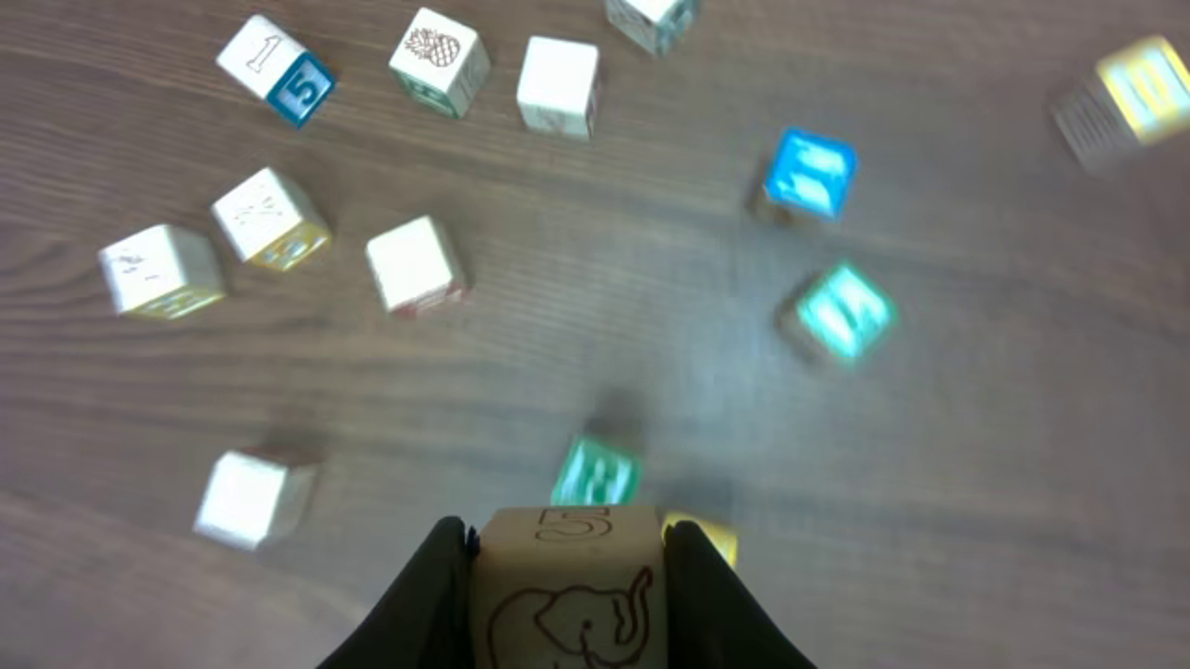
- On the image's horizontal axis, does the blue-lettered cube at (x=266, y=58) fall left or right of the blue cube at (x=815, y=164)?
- left
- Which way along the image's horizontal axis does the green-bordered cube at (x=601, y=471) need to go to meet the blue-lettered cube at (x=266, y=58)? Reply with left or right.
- left
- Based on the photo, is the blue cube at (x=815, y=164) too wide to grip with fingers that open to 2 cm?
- yes
